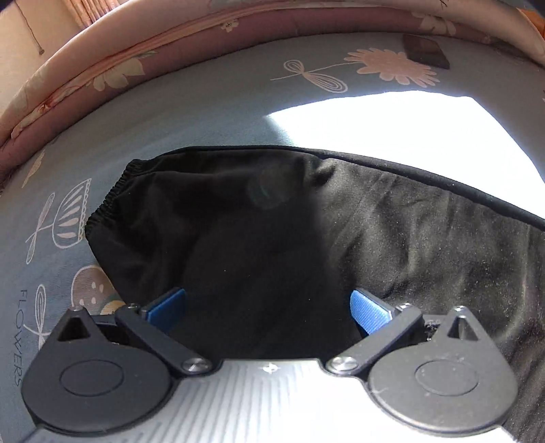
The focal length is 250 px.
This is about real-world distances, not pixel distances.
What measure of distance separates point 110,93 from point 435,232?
62.0 centimetres

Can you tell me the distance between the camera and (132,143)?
299 mm

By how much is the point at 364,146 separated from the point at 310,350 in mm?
177

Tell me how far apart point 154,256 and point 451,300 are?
0.220 metres

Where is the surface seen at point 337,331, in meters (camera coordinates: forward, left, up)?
(0.141, -0.041, -0.061)

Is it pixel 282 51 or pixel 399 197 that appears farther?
pixel 282 51

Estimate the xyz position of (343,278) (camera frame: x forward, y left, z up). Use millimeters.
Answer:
(156, -47, -32)

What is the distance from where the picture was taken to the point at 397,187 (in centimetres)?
18.0

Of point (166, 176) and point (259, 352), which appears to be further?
point (166, 176)

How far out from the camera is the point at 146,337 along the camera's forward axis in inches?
2.85

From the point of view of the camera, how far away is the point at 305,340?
0.462 feet

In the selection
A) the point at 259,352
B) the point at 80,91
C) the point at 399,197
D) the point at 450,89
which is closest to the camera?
the point at 259,352

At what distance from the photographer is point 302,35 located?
1.294ft

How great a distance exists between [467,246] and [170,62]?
0.556 meters

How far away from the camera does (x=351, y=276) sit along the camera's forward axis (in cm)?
15.6

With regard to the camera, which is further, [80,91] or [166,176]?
[80,91]

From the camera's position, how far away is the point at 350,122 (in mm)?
232

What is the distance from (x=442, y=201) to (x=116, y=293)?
28.3cm

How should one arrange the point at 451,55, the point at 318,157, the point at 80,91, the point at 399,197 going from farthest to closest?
the point at 80,91 → the point at 451,55 → the point at 318,157 → the point at 399,197

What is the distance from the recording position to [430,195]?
17.2cm

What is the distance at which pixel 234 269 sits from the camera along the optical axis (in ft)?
0.563

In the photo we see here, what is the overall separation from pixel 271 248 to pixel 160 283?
3.41 inches

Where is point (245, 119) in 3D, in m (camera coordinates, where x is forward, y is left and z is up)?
(0.267, 0.028, 0.123)
